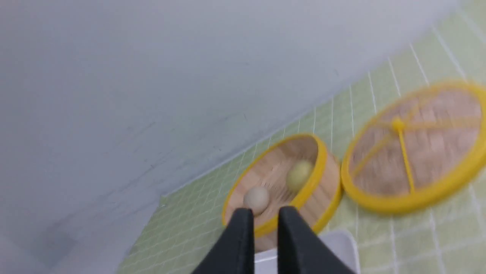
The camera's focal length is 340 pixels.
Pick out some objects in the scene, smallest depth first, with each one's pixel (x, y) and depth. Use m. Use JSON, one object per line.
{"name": "yellow round lid", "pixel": [419, 150], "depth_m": 0.463}
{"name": "round wooden basket", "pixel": [317, 201], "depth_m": 0.527}
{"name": "beige round object", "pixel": [298, 176], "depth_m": 0.581}
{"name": "beige round object", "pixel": [257, 198], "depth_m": 0.628}

